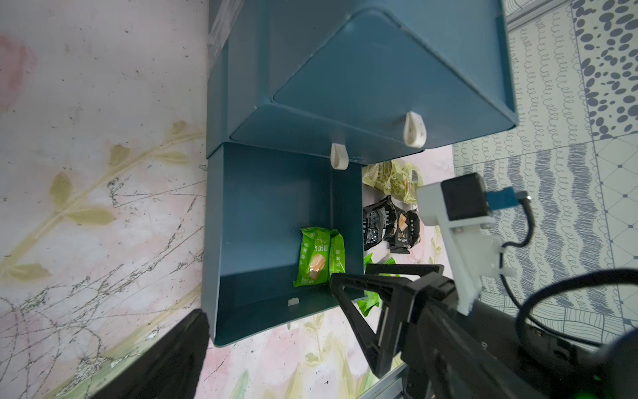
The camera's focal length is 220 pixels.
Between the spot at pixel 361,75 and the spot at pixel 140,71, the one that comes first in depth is the spot at pixel 361,75.
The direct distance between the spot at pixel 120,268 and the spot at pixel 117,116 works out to thirteen centimetres.
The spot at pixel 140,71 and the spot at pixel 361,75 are twenty-three centimetres apart.
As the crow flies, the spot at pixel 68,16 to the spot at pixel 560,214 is ninety centimetres.
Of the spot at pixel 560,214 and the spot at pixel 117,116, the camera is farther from the spot at pixel 560,214.
